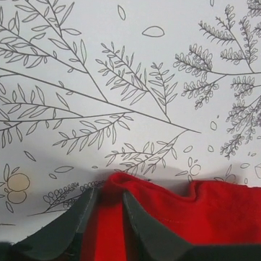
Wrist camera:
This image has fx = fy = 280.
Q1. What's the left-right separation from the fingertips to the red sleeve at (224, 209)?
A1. right: 0.078 m

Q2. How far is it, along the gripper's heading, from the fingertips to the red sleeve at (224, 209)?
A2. 0.014 m

